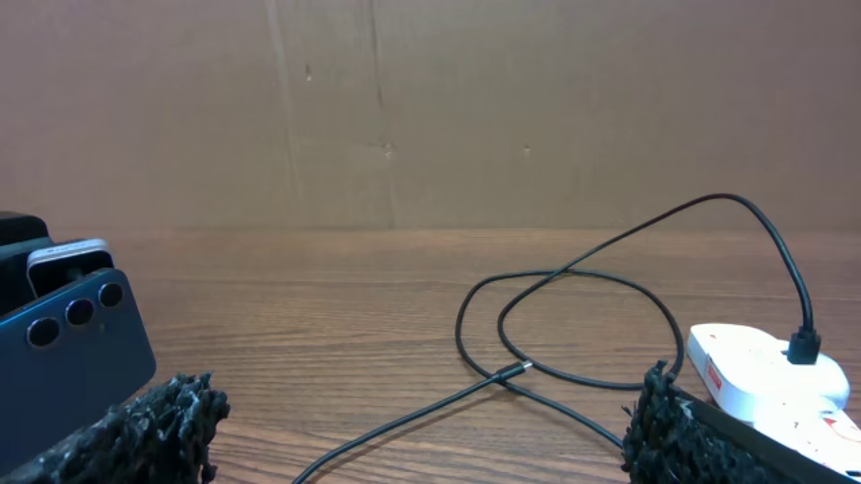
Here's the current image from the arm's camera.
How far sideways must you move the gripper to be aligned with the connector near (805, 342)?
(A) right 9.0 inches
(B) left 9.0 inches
(A) right 9.0 inches
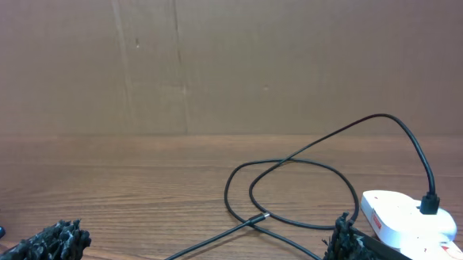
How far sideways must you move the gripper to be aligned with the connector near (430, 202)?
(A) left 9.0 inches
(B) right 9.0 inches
(B) right 9.0 inches
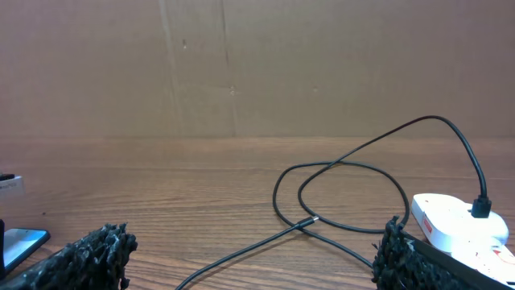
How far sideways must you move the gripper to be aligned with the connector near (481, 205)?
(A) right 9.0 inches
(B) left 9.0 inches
(A) right 9.0 inches
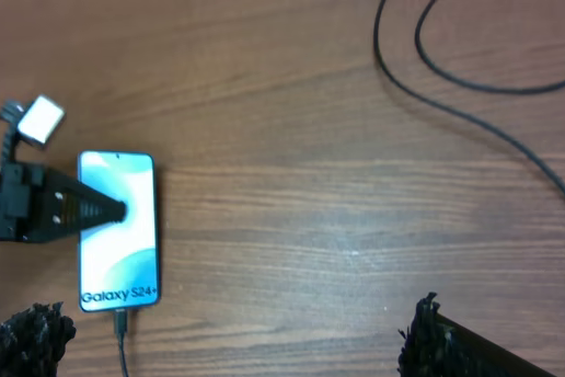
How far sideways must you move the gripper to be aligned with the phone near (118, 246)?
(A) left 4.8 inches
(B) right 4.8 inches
(A) left 4.8 inches
